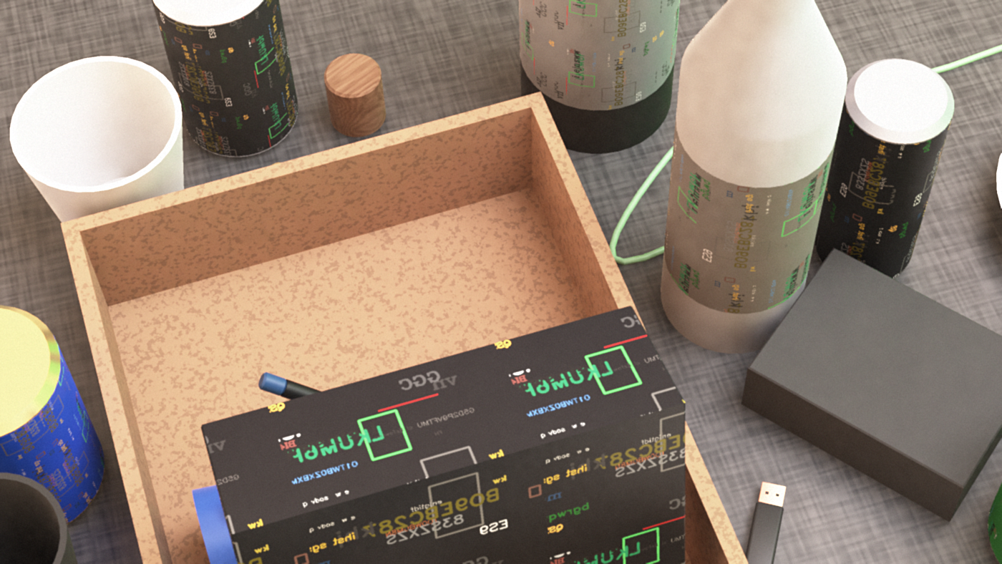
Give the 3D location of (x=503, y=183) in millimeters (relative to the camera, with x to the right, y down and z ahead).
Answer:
(1, -55, 1030)

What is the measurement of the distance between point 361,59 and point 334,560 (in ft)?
1.27

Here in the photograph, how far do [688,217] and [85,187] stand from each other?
0.31 meters

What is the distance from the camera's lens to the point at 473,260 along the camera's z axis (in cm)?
101.5

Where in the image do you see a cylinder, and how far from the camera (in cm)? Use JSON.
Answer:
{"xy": [355, 94], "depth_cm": 103.5}

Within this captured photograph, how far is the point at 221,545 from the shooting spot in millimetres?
855

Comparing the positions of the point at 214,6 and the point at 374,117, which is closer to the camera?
the point at 214,6

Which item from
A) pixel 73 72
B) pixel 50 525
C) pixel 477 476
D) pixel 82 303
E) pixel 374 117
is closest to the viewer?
pixel 477 476

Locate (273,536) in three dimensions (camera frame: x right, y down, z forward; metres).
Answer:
(-0.089, 0.100, 0.724)

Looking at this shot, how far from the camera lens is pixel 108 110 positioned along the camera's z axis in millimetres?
1012

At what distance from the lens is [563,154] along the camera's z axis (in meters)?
0.96

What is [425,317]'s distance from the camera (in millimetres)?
996

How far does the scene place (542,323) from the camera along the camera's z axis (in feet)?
3.25

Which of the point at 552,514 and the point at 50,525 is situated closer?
the point at 552,514

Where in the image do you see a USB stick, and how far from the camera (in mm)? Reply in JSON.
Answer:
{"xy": [766, 524], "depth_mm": 918}

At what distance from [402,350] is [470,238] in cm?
8.0

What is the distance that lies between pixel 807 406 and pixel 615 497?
18.5 cm

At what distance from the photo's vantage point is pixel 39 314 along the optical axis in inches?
39.61

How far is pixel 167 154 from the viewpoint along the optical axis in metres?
0.95
